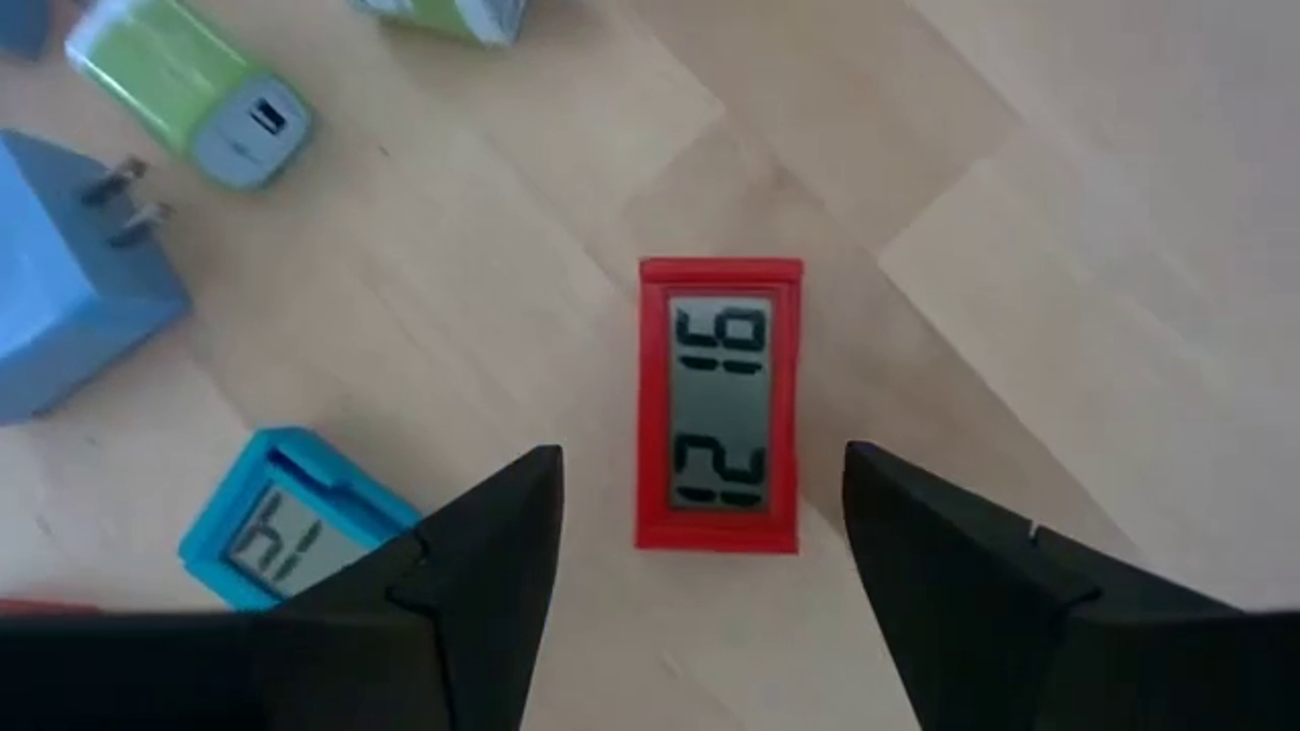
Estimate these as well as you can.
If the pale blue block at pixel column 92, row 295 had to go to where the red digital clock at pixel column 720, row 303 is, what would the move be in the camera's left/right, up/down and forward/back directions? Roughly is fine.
14 centimeters to the right, then 0 centimeters down, then 0 centimeters back

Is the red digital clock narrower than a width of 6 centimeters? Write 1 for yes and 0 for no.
1

